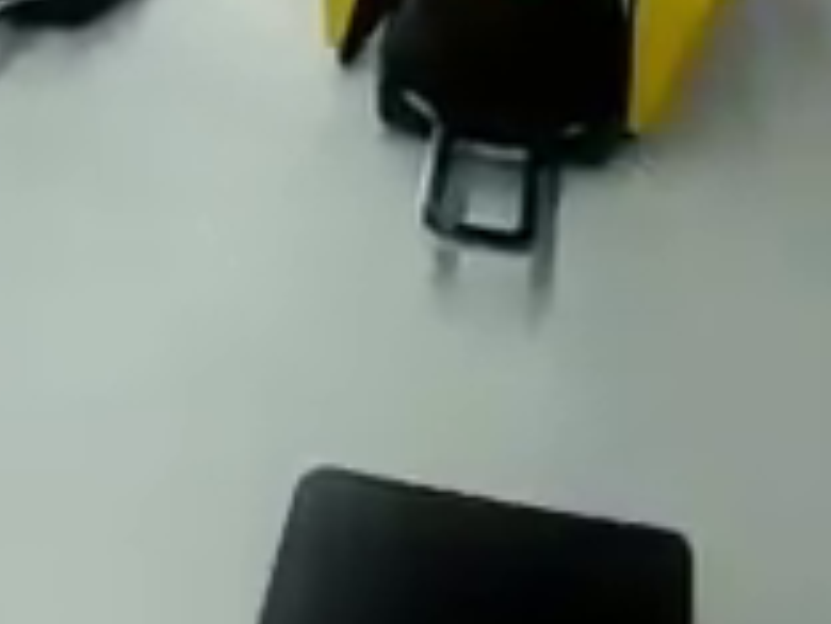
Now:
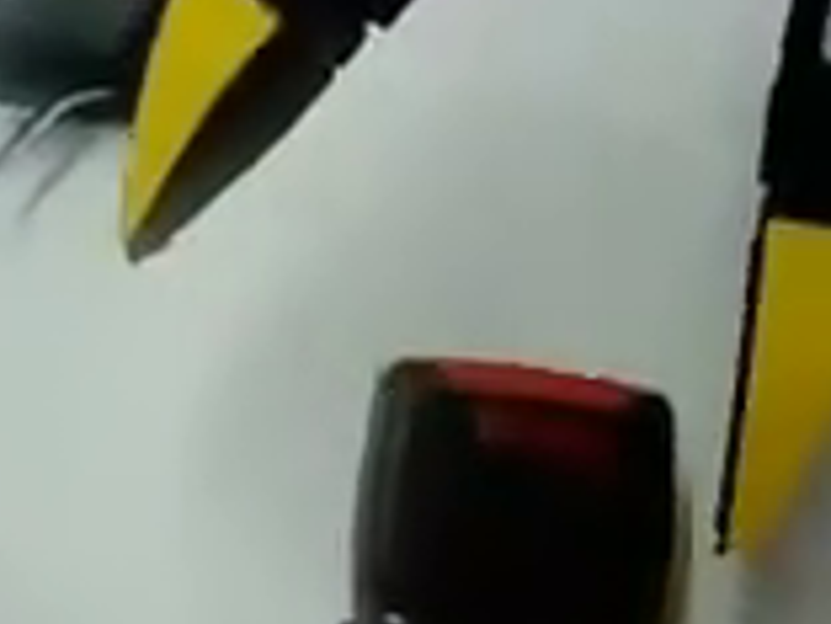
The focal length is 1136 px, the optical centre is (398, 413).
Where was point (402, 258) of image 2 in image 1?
[349, 143]
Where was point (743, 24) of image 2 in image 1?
out of view
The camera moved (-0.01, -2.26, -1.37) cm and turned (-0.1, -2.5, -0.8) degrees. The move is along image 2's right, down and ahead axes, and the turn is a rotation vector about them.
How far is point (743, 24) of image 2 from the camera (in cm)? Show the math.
Same point in image 1: out of view, so can't triangulate
Estimated depth ≈ 31.8 cm
